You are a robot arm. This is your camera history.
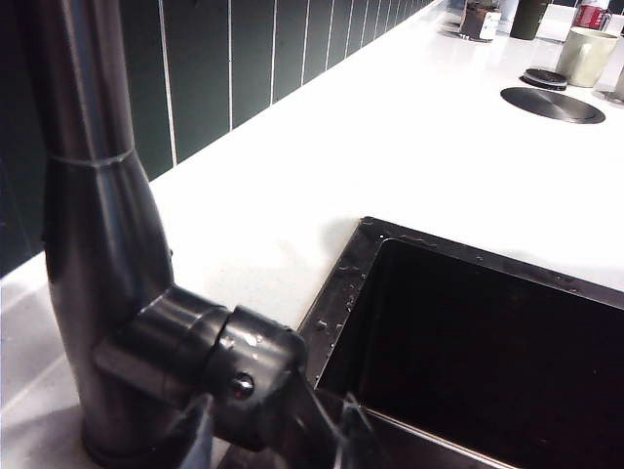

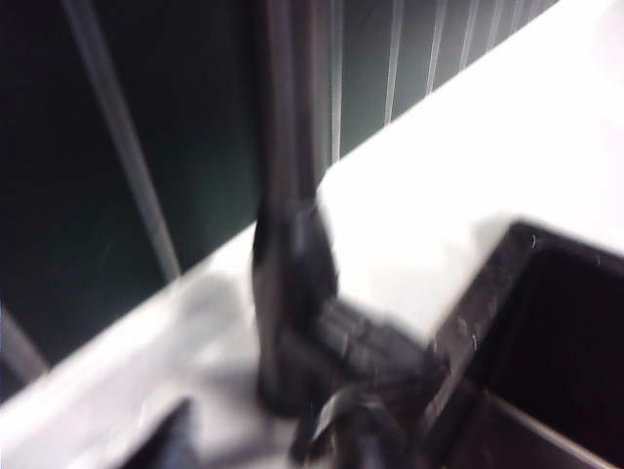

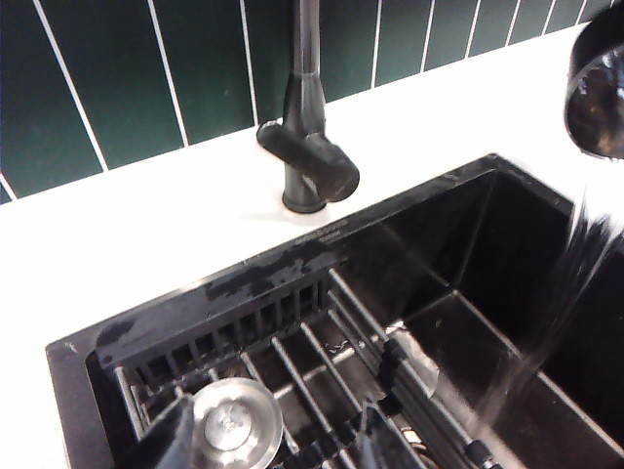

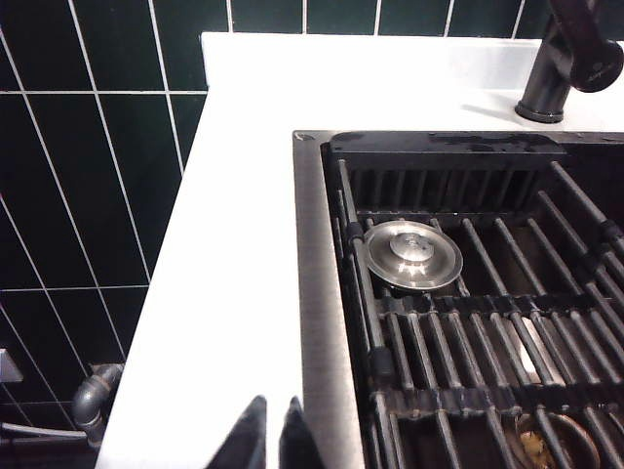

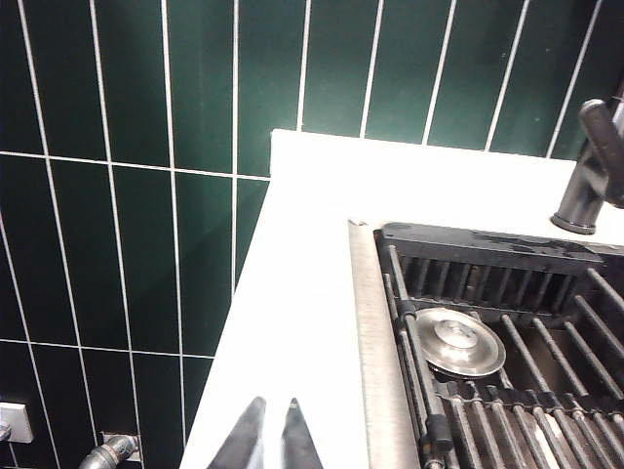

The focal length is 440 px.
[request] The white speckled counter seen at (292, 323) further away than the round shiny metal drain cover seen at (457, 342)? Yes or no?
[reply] No
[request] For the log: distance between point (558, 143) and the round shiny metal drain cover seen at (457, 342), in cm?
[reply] 31.2
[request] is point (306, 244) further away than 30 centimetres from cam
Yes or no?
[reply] Yes
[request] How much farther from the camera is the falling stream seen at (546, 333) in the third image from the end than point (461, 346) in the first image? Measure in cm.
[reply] 13.9
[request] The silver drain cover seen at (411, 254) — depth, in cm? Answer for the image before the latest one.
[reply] 36.2
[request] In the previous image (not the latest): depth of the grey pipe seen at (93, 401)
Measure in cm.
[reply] 74.9
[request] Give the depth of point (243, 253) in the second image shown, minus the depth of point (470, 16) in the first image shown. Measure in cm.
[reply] -79.7
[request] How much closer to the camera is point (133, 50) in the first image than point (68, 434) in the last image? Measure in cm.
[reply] 52.0
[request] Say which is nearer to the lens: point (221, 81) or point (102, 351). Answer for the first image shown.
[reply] point (102, 351)
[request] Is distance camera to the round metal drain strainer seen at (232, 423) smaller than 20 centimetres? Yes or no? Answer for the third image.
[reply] No
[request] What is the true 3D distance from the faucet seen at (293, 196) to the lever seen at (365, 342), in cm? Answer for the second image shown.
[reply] 6.4
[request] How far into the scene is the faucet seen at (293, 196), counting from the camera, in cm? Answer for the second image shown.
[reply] 15.3
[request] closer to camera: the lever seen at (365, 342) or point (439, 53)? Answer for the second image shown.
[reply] lever seen at (365, 342)
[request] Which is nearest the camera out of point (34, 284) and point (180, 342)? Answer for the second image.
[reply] point (34, 284)
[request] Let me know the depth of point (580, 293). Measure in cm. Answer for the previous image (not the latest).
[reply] 35.9
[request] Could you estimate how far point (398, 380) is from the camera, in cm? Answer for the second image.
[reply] 15.6
